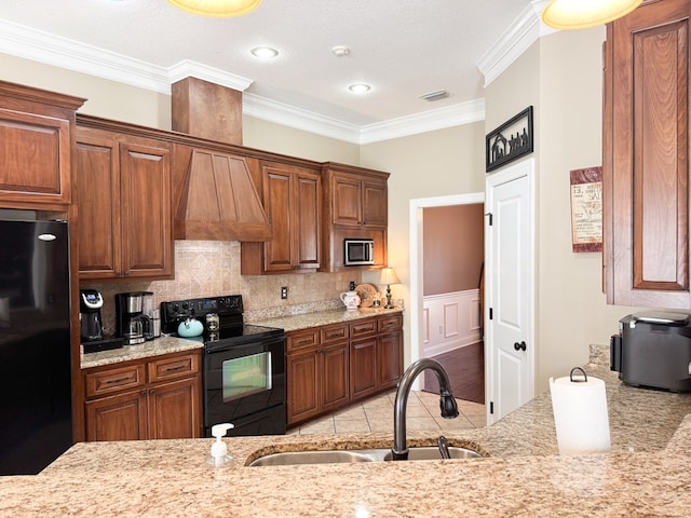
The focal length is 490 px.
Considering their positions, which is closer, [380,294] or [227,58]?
[227,58]

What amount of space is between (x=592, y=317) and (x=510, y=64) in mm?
1841

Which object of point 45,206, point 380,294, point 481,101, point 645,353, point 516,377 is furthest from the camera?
point 380,294

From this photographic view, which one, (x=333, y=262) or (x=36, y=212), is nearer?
(x=36, y=212)

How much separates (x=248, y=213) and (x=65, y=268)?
1.66m

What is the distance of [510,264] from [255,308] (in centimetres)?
238

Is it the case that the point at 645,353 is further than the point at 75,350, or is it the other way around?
the point at 75,350

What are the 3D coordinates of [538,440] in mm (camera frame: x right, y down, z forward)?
(645, 609, 1634)

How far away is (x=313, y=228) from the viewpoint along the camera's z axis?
4.82 m

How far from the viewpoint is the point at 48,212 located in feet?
9.28

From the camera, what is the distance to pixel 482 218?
8016mm

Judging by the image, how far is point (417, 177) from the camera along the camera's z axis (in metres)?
5.37

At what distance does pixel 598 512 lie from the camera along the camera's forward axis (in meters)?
0.77

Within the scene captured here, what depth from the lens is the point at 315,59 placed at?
12.1ft

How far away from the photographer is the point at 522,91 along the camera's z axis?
321 cm

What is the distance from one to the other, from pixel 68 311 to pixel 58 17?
181cm

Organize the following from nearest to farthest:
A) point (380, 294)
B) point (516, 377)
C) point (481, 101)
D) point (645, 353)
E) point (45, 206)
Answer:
point (645, 353) → point (45, 206) → point (516, 377) → point (481, 101) → point (380, 294)

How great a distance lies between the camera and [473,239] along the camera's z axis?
8008mm

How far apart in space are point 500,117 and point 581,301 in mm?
1570

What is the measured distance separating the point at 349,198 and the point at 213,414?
2577 mm

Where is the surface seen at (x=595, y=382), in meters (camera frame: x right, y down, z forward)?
(0.64, 0.32, 1.25)

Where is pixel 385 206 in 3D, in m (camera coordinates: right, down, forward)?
(0.47, -0.60, 5.61)

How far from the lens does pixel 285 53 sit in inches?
140
